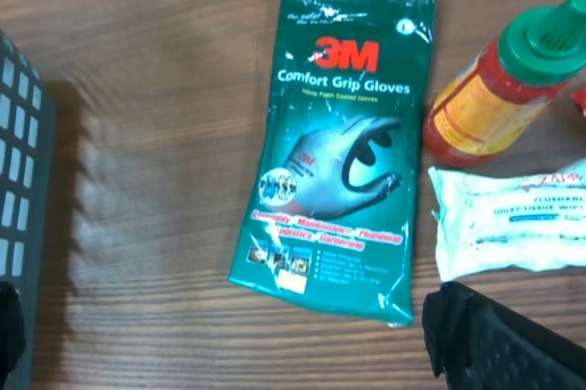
- Would shoving the bottle at 484,110 rightward bring it closer to the middle of the picture?
= no
- Trimming the image upward from its lower edge, which of the green ribbed lid or the white packet at 534,223 is the first to be trimmed off?
= the white packet
- With y measured downward from the top of the image, whose center has the higher y number, the white packet at 534,223 or the green ribbed lid?
= the white packet
- If this image were split down the middle into two tiles, which tile would hold the green ribbed lid, right or left?
= right
- Would swinging the camera right bring the bottle at 484,110 closer to the middle of the image?
= yes
- Would shifting the gripper to the right, as the camera sees it, shrink its sideways misalignment with the white packet at 534,223?
= yes
